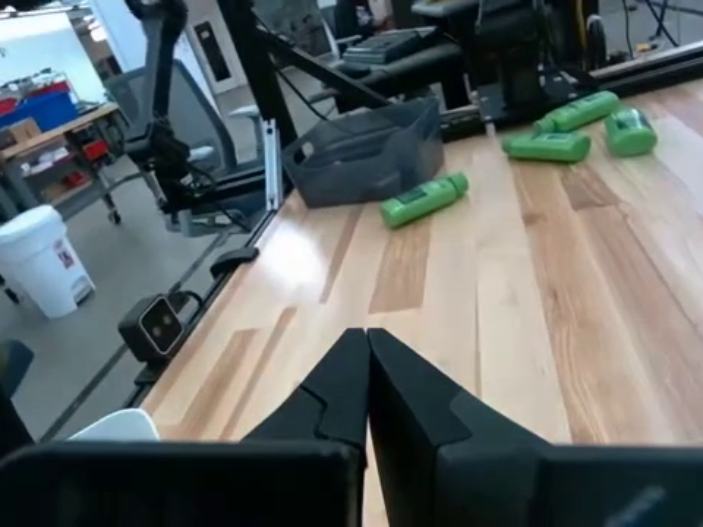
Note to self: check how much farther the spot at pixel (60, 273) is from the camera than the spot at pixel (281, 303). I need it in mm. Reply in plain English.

It's 2265 mm farther away.

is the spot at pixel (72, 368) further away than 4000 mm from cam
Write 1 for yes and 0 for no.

0

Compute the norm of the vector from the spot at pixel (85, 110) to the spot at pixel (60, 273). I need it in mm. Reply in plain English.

Straight line: 1546 mm.

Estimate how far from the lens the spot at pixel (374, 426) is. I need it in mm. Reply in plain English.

It's about 91 mm away.

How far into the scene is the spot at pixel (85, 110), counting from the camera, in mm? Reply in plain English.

I'd say 3570 mm.

